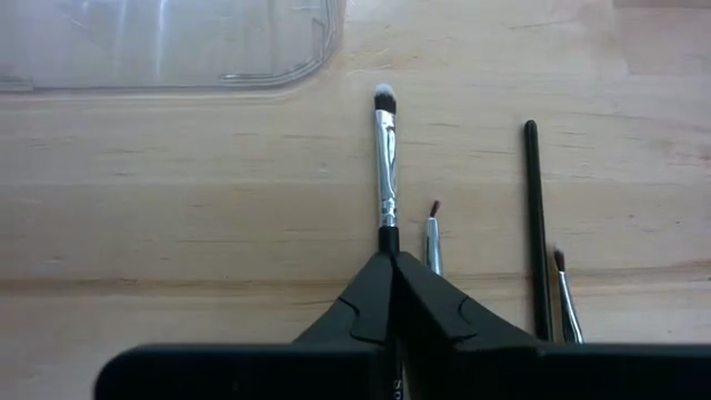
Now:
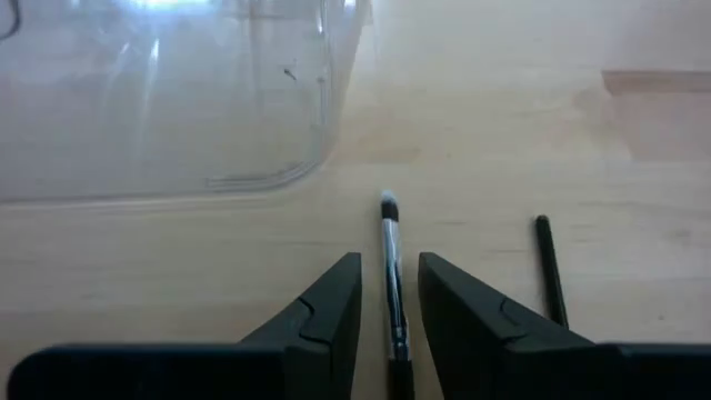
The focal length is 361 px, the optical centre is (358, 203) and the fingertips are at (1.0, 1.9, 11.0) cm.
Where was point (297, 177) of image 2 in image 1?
[303, 76]
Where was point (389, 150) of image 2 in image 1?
[392, 54]
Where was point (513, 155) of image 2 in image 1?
[510, 64]
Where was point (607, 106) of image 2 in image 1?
[609, 20]
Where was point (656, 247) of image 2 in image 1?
[638, 154]
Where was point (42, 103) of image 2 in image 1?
out of view
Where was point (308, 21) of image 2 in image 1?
out of view
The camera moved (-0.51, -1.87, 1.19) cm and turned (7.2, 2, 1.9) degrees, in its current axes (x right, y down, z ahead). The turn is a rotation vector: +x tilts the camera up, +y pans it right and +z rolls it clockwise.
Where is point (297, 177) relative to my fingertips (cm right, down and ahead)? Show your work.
Match in image 1: (303, 76)
Lens distortion: small
Without the rotation = (303, 76) rotated by (-7.2, -2, -1.9) degrees = (289, 126)
Disparity in y = 126 - 177 = -51 px
Pixels from centre = 126 - 203 = -77 px
Depth = (focal length · move down - pixels from centre · move ahead) / disparity = (361 · (-1.87) - (-77) · 1.19) / (-51) = (-675.07 - (-91.63)) / (-51) = -583.44 / (-51) = 11.4 cm
Right of the camera = (x - centre x) · depth / focal length = (297 - 358) · 11.4 / 361 = -1.9 cm
Down from the camera = (y - centre y) · depth / focal length = (177 - 203) · 11.4 / 361 = -0.8 cm
From the fingertips = (right, down, depth) - fingertips = (-1.9, -0.8, 11.4) - (1.0, 1.9, 11.0) = (-2.9, -2.7, 0.4) cm
Is that point where the fingertips would close? no
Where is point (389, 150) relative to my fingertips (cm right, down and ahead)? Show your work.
Match in image 1: (392, 54)
Lens distortion: small
Without the rotation = (392, 54) rotated by (-7.2, -2, -1.9) degrees = (374, 104)
Disparity in y = 104 - 150 = -46 px
Pixels from centre = 104 - 203 = -99 px
Depth = (focal length · move down - pixels from centre · move ahead) / disparity = (361 · (-1.87) - (-99) · 1.19) / (-46) = (-675.07 - (-117.81)) / (-46) = -557.26 / (-46) = 12.1 cm
Right of the camera = (x - centre x) · depth / focal length = (389 - 358) · 12.1 / 361 = 1.0 cm
Down from the camera = (y - centre y) · depth / focal length = (150 - 203) · 12.1 / 361 = -1.8 cm
From the fingertips = (right, down, depth) - fingertips = (1.0, -1.8, 12.1) - (1.0, 1.9, 11.0) = (0.0, -3.7, 1.1) cm
Is that point where the fingertips would close? no
